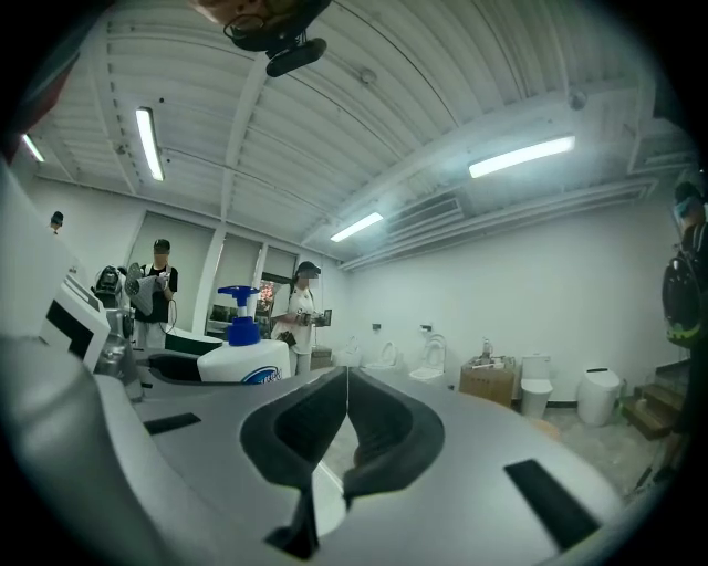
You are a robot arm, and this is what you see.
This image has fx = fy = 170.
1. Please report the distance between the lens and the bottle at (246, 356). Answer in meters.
0.12 m
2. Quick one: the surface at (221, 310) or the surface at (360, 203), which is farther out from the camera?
The surface at (221, 310)
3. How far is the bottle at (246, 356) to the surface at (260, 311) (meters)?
3.58 m
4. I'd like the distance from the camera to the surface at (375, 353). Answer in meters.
3.28 m
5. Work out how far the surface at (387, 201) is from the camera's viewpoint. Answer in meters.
2.33 m
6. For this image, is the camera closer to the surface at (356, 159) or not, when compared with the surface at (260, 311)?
Yes
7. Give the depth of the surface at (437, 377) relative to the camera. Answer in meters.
1.88 m
